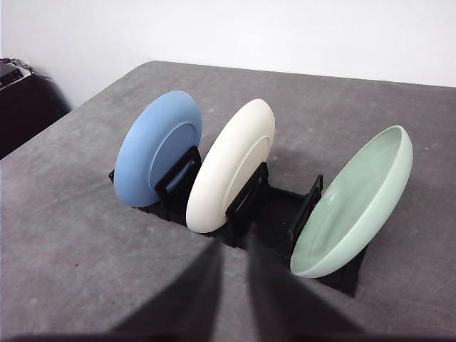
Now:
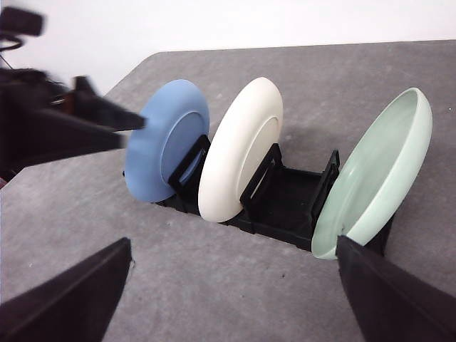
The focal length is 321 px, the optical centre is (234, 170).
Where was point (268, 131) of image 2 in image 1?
[259, 150]
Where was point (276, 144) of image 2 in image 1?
[265, 163]
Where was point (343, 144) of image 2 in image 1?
[326, 170]
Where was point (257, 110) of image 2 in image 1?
[252, 129]
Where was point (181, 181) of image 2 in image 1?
[167, 189]
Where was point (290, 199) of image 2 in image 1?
[272, 217]
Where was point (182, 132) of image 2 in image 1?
[174, 142]
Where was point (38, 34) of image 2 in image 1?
moved
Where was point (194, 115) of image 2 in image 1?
[188, 126]
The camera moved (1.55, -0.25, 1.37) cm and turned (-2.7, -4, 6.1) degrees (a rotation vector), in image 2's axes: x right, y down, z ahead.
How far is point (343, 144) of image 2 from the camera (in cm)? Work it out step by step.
Match in image 1: (326, 170)
Lens distortion: small
Without the rotation = (326, 170) rotated by (2.7, 4, -6.1) degrees = (350, 143)
Disparity in x = 350 − 343 = 7 px, too small to triangulate
Depth by eye ≈ 51.2 cm
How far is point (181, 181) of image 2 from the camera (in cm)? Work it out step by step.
Match in image 1: (167, 189)
Lens distortion: small
Without the rotation = (167, 189) rotated by (2.7, 4, -6.1) degrees = (192, 179)
Disparity in x = 192 − 181 = 11 px
Pixels from centre = 192 − 234 = -42 px
Depth = (focal length × move right − pixels from centre × move ahead) / disparity = (321 × 1.55 − (-42) × 1.37) / 11 = (497.55 − (-57.54)) / 11 = 555.09 / 11 = 50.5 cm
